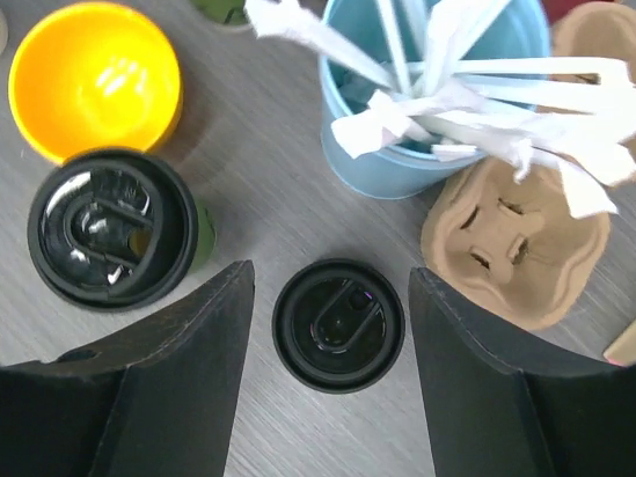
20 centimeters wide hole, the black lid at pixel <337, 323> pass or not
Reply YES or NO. YES.
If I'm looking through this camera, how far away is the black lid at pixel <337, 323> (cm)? I'd say 29.5 centimeters.
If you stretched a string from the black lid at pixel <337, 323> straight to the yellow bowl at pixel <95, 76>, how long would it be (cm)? My estimate is 25.0 centimeters.
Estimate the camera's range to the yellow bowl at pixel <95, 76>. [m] Estimated at 0.330 meters.
